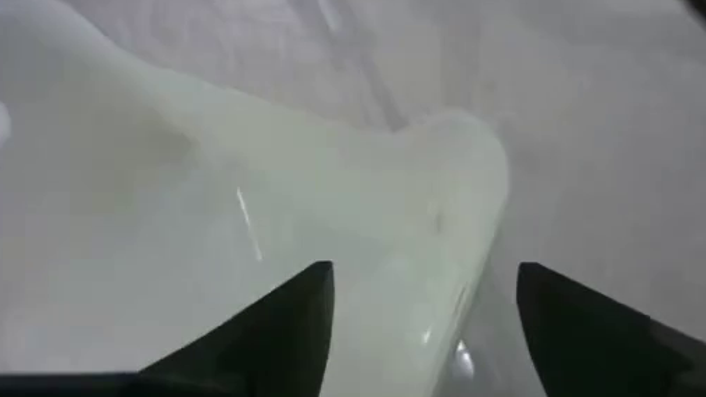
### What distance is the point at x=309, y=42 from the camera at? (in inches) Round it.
10

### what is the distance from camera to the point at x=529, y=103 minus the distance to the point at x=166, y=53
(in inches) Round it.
-2

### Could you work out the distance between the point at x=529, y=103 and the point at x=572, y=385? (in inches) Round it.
7

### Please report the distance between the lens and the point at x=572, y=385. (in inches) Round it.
3

